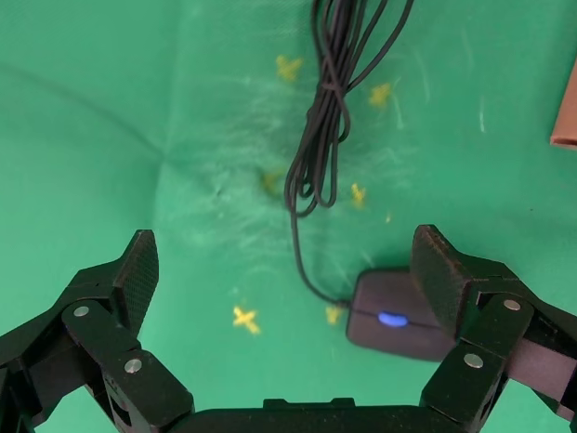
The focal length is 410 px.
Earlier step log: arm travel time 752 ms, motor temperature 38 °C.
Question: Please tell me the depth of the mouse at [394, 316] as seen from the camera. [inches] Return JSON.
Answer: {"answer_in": 10.9}

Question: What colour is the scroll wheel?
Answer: Bright blue.

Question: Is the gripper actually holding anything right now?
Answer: No, its jaws are wide open and nothing is gripped between them, though the right one overlaps the mouse in this view.

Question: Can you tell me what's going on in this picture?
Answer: An open black two-fingered gripper is over a green surface marked with small yellow crosses. A dark computer mouse lies near the right finger, with its cable bundled up above it. Part of a brownish object shows at the right edge.

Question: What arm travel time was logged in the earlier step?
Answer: The logged arm travel time was 752 ms.

